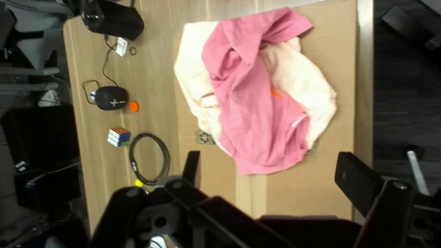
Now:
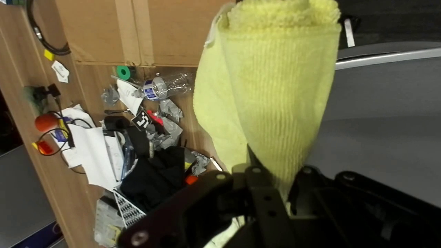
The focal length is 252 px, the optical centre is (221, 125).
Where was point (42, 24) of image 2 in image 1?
[139, 160]
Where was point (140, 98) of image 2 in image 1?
hidden
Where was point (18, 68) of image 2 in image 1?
[109, 189]
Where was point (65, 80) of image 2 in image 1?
hidden
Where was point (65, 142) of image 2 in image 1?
out of view
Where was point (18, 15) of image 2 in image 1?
[121, 151]
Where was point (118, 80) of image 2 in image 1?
hidden
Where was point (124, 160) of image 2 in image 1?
out of view
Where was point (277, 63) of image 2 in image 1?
out of view
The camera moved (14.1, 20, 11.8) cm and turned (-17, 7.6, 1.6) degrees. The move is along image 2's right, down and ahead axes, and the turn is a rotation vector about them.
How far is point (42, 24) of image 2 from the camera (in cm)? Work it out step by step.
Match in image 1: (139, 160)
Lens distortion: small
Without the rotation = (139, 160) rotated by (17, -7.6, -1.6) degrees = (100, 87)
Parallax in y = 87 - 24 = 63 px
Pixels from centre = 87 - 125 = -38 px
Depth = (focal length * move down - pixels from centre * move ahead) / parallax = (252 * 20 - (-38) * 11.8) / 63 = (5040 - (-448.4)) / 63 = 5488.4 / 63 = 87.1 cm
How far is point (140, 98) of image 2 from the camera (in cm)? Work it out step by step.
Match in image 1: hidden, so can't triangulate
Depth ≈ 81.5 cm
